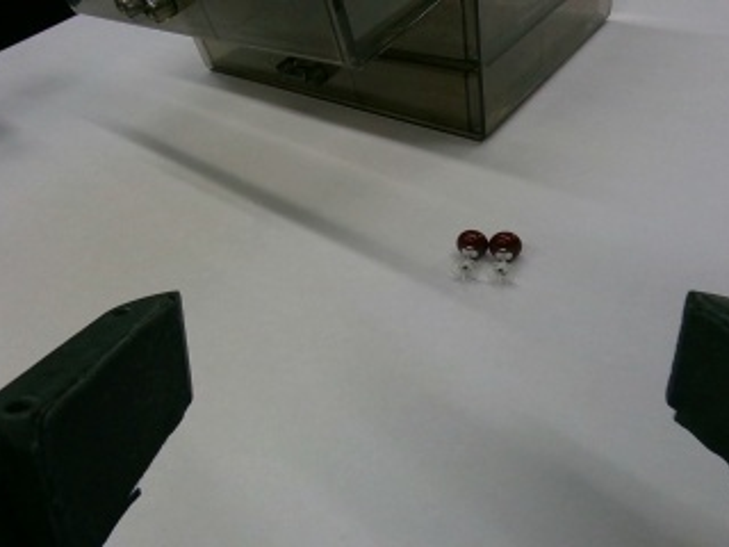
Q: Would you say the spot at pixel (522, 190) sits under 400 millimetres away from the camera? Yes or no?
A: yes
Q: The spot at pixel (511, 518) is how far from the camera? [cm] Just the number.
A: 12.1
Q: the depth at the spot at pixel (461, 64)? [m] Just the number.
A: 0.205
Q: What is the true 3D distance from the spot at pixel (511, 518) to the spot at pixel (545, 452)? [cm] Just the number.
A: 2.0
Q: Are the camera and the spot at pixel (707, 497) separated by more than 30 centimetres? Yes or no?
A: no
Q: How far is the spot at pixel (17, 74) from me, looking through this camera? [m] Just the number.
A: 0.462
